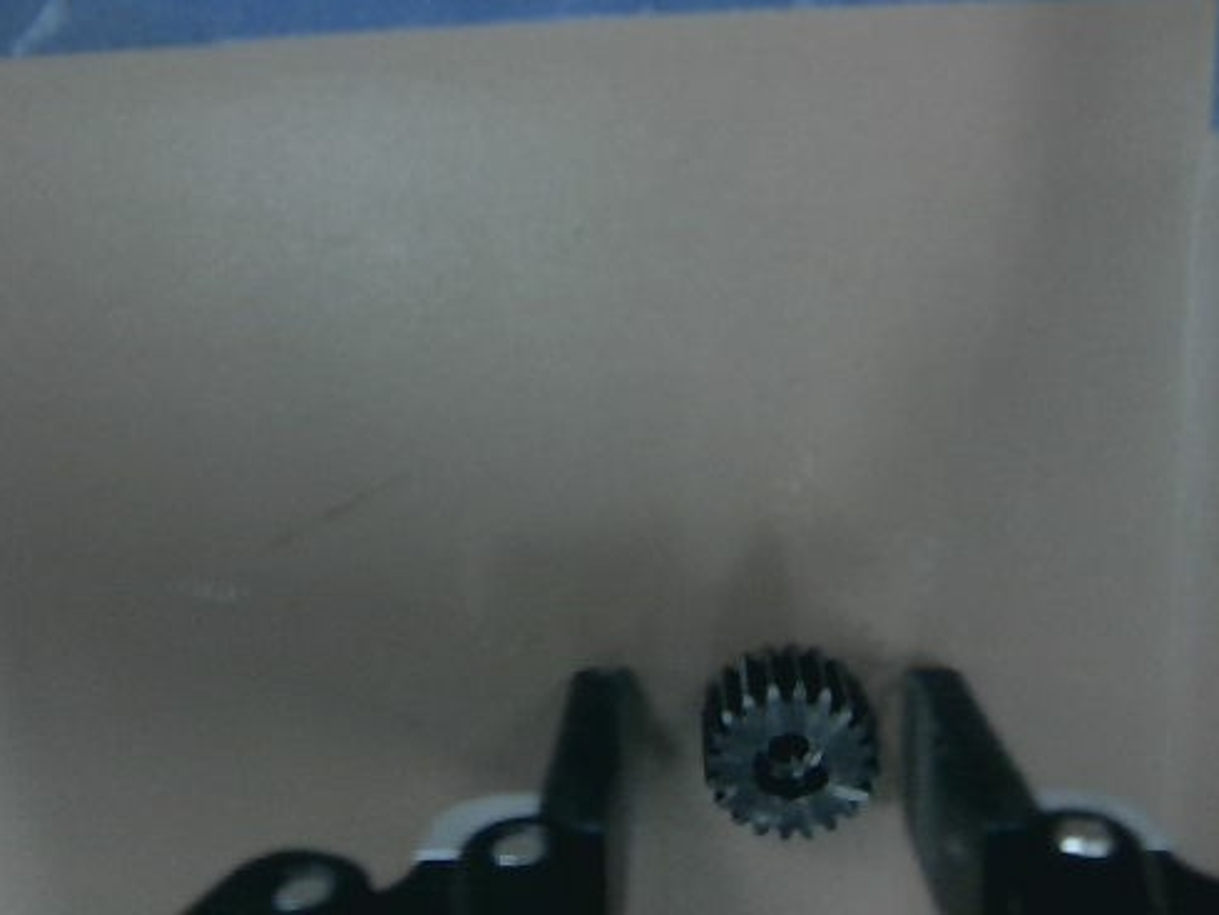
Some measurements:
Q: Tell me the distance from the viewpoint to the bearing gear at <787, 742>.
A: Around 5.4 in.
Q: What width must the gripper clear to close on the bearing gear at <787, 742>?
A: Around 0.9 in.
